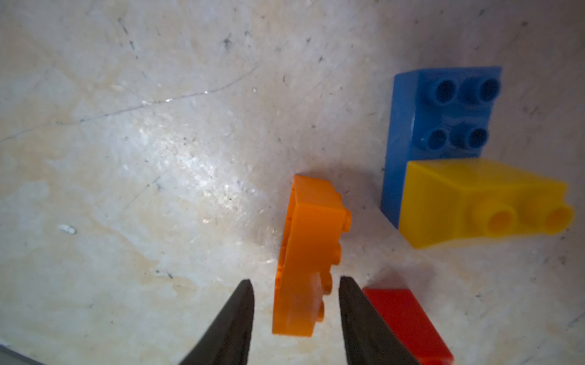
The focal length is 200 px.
lens-to-thin orange brick at x=307, y=252 distance:
0.083 meters.
lens-to-spot at x=145, y=116 distance:
0.094 meters.
lens-to-blue brick at x=443, y=111 distance:
0.080 meters.
lens-to-red brick at x=402, y=313 distance:
0.115 meters.
